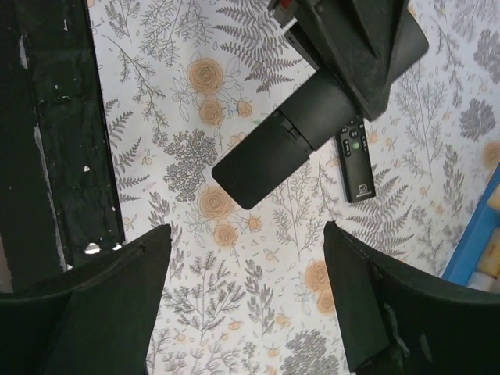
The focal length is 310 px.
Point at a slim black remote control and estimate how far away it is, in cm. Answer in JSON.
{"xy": [351, 137], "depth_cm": 38.0}
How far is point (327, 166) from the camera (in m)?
0.393
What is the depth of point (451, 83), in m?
0.418
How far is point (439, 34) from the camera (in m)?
0.406
